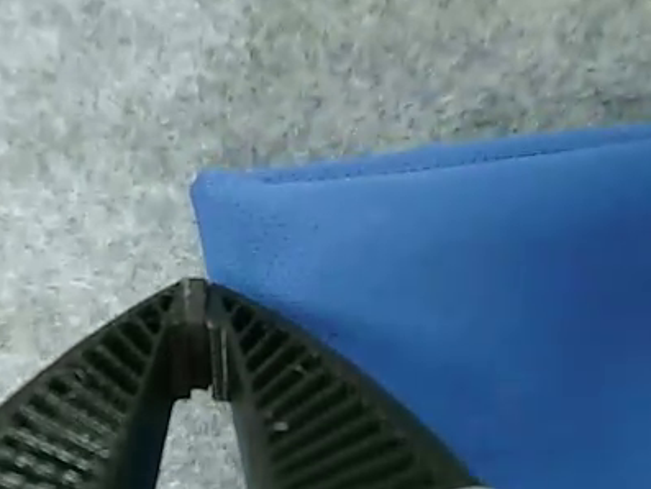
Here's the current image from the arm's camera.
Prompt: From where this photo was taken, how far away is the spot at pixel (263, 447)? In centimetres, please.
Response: 9.3

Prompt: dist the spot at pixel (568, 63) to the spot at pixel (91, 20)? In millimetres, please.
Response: 86

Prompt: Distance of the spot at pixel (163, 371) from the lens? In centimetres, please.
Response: 11.1

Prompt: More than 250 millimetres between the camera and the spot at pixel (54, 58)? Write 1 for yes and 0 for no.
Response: 0

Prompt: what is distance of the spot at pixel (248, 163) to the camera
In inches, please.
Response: 5.5

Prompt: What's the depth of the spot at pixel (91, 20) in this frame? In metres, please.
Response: 0.126

